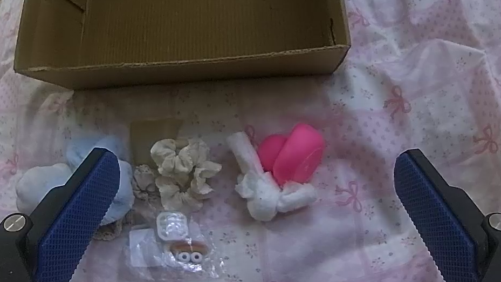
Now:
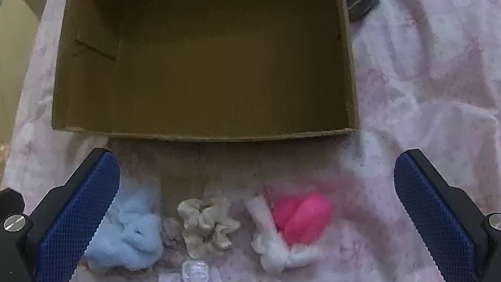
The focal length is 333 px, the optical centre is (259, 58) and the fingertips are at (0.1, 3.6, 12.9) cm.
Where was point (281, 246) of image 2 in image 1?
[270, 186]
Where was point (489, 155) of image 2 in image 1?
[481, 88]
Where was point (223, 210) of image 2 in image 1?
[201, 153]
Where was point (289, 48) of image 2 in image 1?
out of view
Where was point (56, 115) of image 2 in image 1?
[20, 56]
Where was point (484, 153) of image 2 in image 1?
[475, 87]
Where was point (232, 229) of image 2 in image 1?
[213, 173]
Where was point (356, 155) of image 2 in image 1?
[344, 90]
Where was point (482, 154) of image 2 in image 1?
[473, 88]
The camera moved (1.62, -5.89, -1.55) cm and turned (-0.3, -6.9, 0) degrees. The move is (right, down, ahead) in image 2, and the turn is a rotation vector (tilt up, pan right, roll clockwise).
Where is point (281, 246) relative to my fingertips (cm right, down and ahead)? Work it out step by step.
Same point in image 1: (270, 186)
Lens distortion: too large to triangulate
Estimated depth ~ 22.4 cm
Right of the camera ~ 1.7 cm
Down from the camera ~ 14.3 cm
From the fingertips = (right, down, depth) - fingertips = (1.7, 14.3, 22.4) - (0.1, 3.6, 12.9) = (1.6, 10.7, 9.5) cm
Between the fingers? no
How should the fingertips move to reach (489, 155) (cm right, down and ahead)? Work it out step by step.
Same point in image 1: (481, 88)
Lens distortion: too large to triangulate
Estimated depth ~ 22.0 cm
Right of the camera ~ 19.2 cm
Down from the camera ~ 8.1 cm
From the fingertips = (right, down, depth) - fingertips = (19.2, 8.1, 22.0) - (0.1, 3.6, 12.9) = (19.1, 4.5, 9.1) cm
Between the fingers? no
